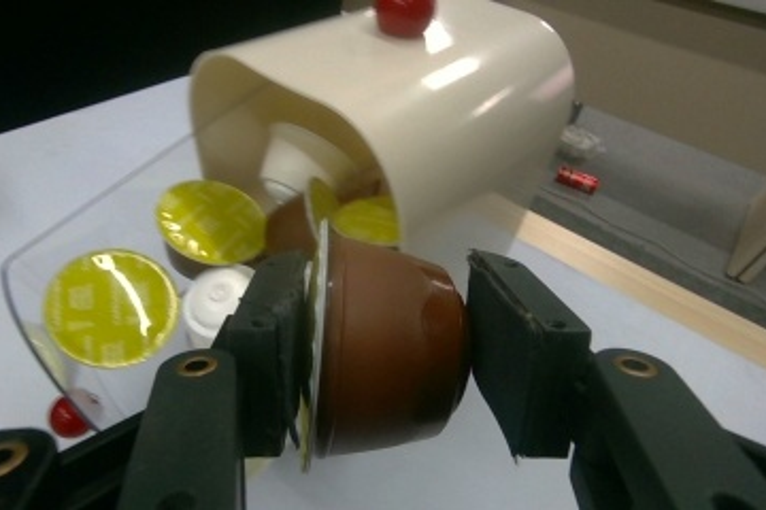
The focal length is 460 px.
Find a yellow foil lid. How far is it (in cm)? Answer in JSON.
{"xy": [111, 300], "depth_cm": 18.5}
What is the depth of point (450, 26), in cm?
20.9
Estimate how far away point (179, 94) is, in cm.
56.7
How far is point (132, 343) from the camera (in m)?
0.179
